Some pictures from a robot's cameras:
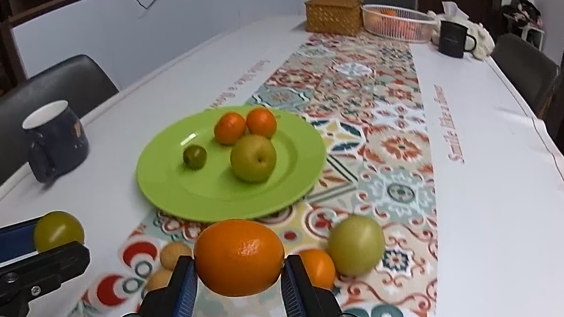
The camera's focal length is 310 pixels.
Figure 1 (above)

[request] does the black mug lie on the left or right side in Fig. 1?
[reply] left
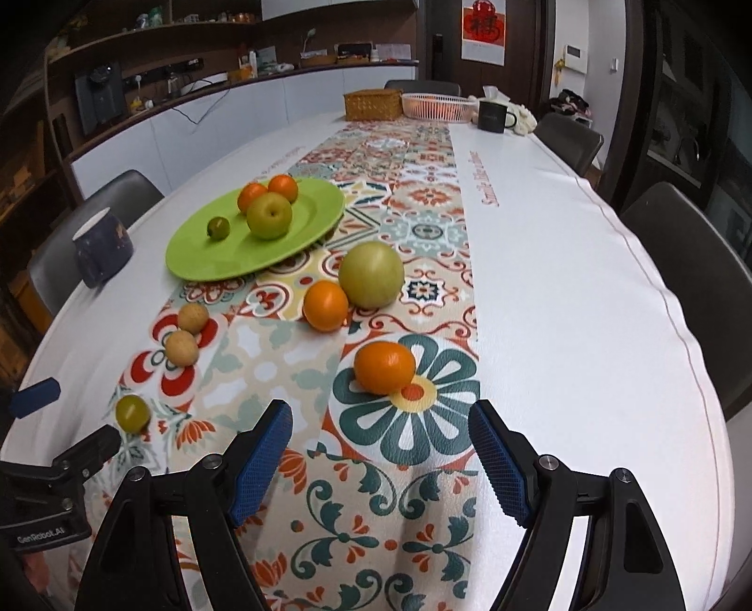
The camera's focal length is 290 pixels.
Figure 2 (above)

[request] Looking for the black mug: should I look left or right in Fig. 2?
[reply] right
